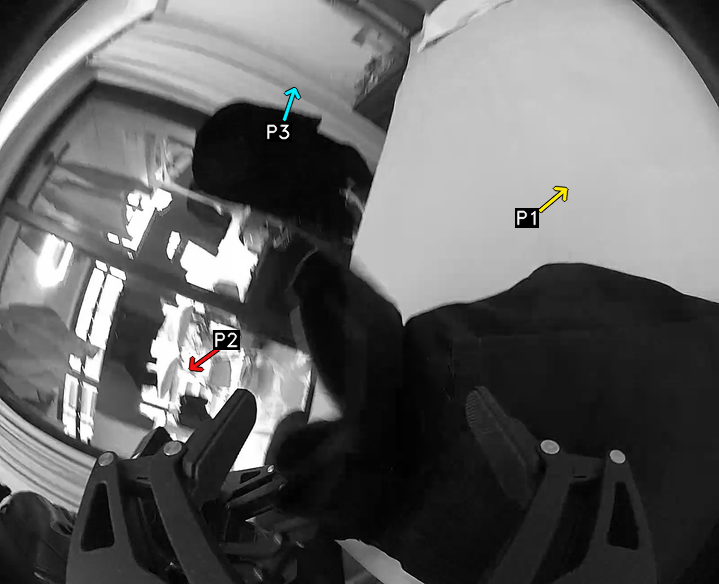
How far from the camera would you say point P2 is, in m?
2.24 m
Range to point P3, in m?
1.41 m
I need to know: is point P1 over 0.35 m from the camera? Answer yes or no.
No
